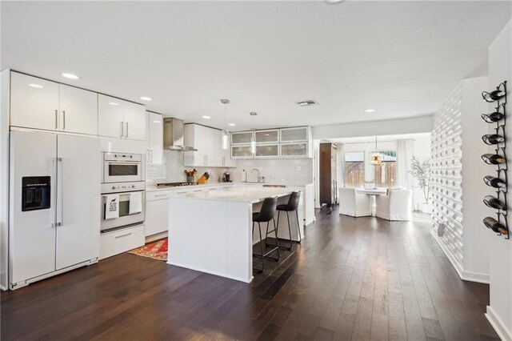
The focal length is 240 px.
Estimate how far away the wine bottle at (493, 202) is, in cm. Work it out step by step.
Edge pixels: (483, 199), (507, 207)
Real size ≈ 19.8 cm
Apparent size = sqrt((507 - 483)^2 + (207 - 199)^2) = 25 px
Distance from the camera = focal length * real size / apparent size = 240 * 19.8 / 25 = 190.1 cm
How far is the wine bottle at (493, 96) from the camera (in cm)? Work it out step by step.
Edge pixels: (482, 96), (505, 94)
Real size ≈ 18.6 cm
Apparent size = sqrt((505 - 482)^2 + (96 - 94)^2) = 23 px
Distance from the camera = focal length * real size / apparent size = 240 * 18.6 / 23 = 194.1 cm
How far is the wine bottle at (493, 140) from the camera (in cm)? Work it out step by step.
Edge pixels: (482, 139), (504, 139)
Real size ≈ 18.0 cm
Apparent size = 504 - 482 = 22 px
Distance from the camera = focal length * real size / apparent size = 240 * 18.0 / 22 = 196.4 cm
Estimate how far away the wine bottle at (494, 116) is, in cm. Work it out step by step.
Edge pixels: (482, 119), (504, 115)
Real size ≈ 17.8 cm
Apparent size = sqrt((504 - 482)^2 + (119 - 115)^2) = 22 px
Distance from the camera = focal length * real size / apparent size = 240 * 17.8 / 22 = 194.2 cm
